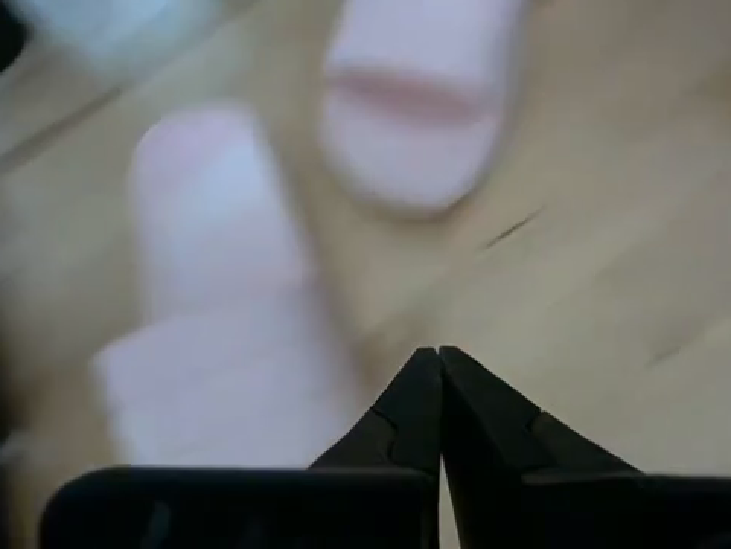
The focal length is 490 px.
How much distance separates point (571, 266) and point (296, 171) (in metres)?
0.150

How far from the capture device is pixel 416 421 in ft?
0.230

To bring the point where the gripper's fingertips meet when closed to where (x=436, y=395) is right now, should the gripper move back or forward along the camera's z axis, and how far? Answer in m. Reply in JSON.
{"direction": "back", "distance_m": 0.028}

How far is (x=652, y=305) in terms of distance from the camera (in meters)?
0.214

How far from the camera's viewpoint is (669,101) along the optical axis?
24.5cm

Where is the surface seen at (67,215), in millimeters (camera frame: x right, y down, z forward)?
(-172, -34, 288)

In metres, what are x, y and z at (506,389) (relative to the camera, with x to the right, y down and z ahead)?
(0.023, 0.019, 0.079)

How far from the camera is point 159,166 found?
0.247 metres

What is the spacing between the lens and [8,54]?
34.1cm

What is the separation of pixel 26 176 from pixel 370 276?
0.225m

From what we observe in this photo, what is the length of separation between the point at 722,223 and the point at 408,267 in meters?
0.146

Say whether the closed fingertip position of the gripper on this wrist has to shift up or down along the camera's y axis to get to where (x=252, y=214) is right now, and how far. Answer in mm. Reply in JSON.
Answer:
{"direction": "up", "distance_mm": 48}

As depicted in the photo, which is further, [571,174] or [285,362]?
[571,174]

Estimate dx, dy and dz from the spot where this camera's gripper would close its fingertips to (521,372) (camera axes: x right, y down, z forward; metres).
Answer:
(0.056, 0.023, 0.106)

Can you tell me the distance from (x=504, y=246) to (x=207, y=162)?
15.0 centimetres

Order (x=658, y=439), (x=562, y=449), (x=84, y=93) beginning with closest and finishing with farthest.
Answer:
1. (x=562, y=449)
2. (x=658, y=439)
3. (x=84, y=93)

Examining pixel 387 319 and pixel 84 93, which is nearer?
pixel 387 319

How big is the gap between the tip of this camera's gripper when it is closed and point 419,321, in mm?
122

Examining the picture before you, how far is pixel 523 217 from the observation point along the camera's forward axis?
238 mm

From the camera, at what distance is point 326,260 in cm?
24.9

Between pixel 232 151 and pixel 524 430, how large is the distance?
0.215 meters

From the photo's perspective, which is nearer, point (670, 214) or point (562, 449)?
point (562, 449)

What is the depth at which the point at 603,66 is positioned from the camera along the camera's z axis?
25.8cm

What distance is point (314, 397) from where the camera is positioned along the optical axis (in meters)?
0.198

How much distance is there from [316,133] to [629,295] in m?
0.180

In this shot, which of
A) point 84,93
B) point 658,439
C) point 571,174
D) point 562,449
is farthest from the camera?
point 84,93

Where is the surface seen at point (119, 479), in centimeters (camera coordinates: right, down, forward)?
(-1.7, 1.4, 3.5)
